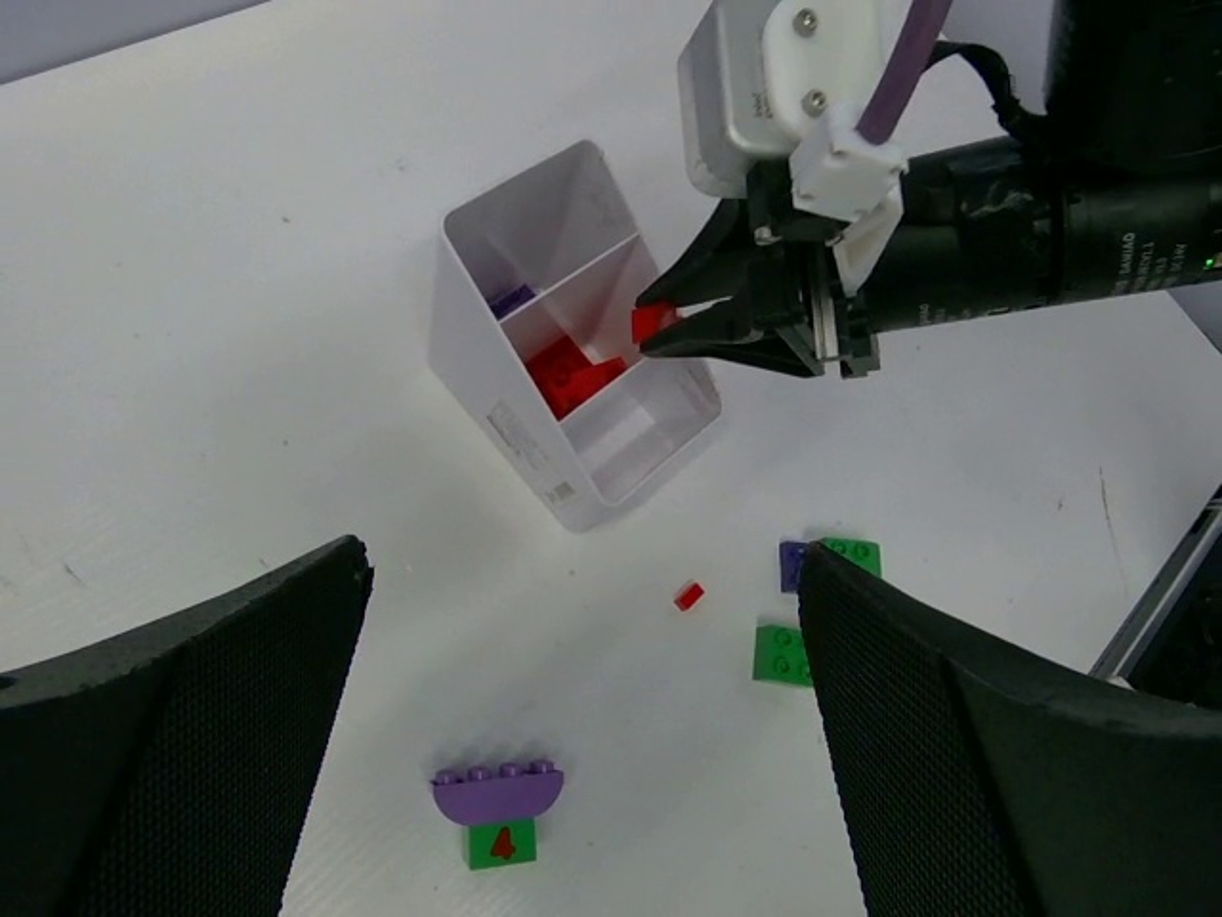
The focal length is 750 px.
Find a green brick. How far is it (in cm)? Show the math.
Location: (493, 845)
Endpoints: (467, 849), (535, 840)
Span in the image = √((535 - 467)² + (849 - 840)²) = 69 px
Real span ≈ 3.2 cm
Distance = focal length · real span / span in the image = 750 · 3.2 / 69 = 34.8 cm
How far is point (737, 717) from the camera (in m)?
0.432
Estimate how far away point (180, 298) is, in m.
0.410
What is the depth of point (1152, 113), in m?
0.179
